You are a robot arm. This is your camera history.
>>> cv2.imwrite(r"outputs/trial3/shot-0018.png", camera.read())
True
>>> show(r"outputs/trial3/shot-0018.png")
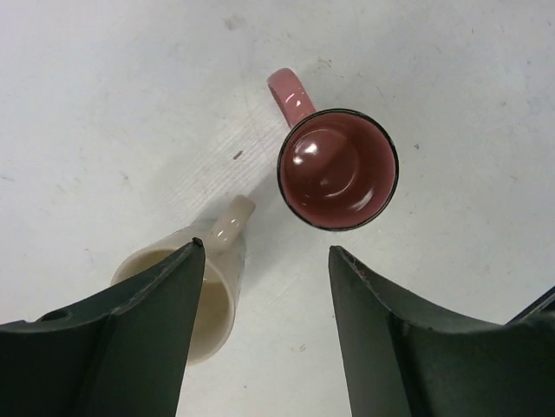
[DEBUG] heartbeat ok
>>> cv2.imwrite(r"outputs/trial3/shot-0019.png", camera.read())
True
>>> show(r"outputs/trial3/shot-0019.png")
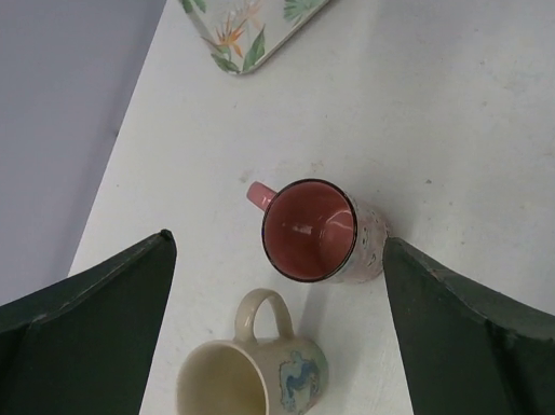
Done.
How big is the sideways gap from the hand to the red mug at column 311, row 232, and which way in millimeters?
24 millimeters right
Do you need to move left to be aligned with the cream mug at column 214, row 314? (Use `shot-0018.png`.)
yes
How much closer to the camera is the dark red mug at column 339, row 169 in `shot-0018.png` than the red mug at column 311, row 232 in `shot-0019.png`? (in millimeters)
92 millimeters
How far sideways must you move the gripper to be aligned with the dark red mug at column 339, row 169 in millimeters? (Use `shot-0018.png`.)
67 millimeters right
